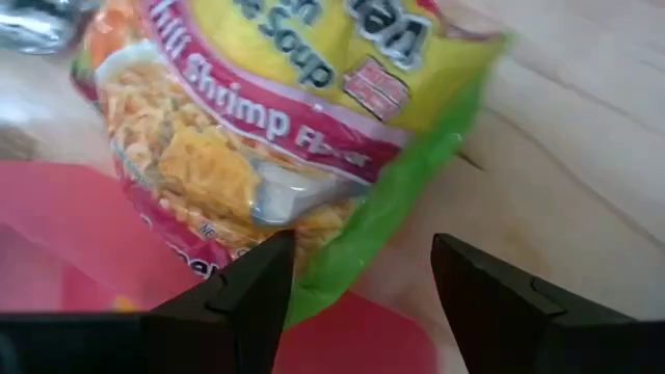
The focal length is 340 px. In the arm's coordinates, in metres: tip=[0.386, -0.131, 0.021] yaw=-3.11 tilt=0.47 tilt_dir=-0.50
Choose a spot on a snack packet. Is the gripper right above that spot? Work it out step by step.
Snack packet: pixel (266, 97)
Where the gripper would land: (390, 225)
Gap right in the picture ≈ -0.025 m
Gap up in the picture ≈ 0.046 m
Picture right, in the arm's axes = (cos(yaw), sin(yaw)) = (cos(-3.11), sin(-3.11)) = (-1.000, -0.032)
Picture up, in the arm's axes = (-sin(yaw), cos(yaw)) = (0.032, -1.000)
Move = gap right × picture right + gap up × picture up = -0.025 × (-1.000, -0.032) + 0.046 × (0.032, -1.000) = (0.026, -0.045) m
Target = tip + move = (0.386, -0.131) + (0.026, -0.045) = (0.412, -0.176) m
Distance to move = √(0.026² + (-0.045)²) = 0.052 m
Lined up (within 0.02 m)? 0.052 ≥ 0.02, so no
